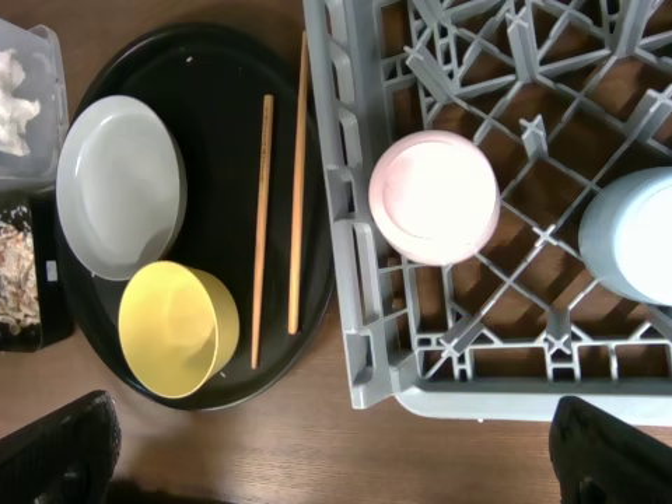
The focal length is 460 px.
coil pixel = Not in view.
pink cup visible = Yes.
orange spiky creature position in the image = Can't see any orange spiky creature.
